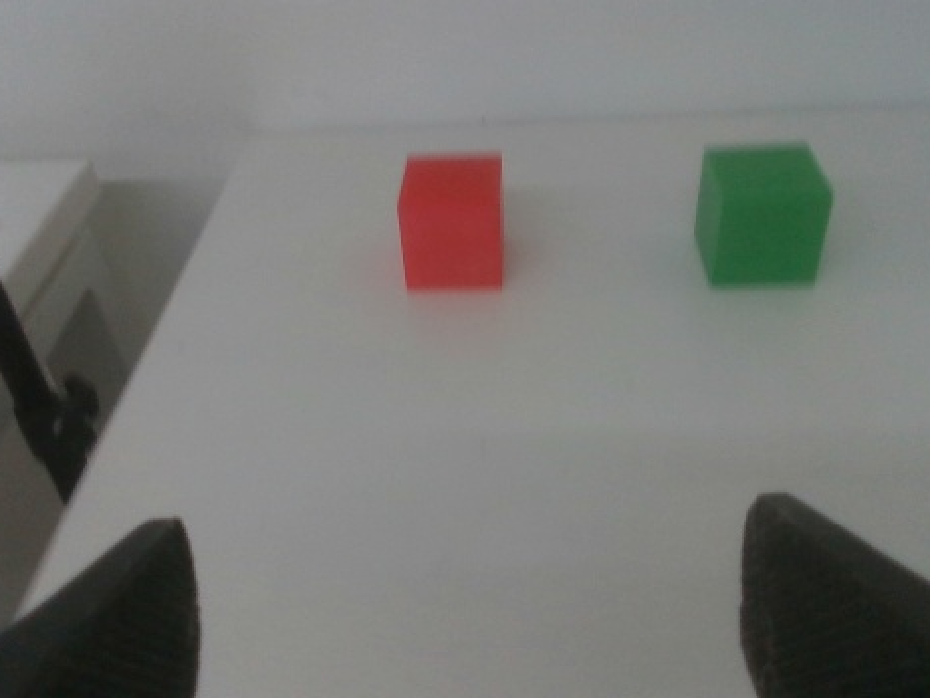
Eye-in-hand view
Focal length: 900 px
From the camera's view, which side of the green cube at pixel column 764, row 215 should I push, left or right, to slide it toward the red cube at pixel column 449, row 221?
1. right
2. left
1.
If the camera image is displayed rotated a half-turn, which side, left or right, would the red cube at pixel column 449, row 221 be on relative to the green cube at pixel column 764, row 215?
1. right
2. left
1.
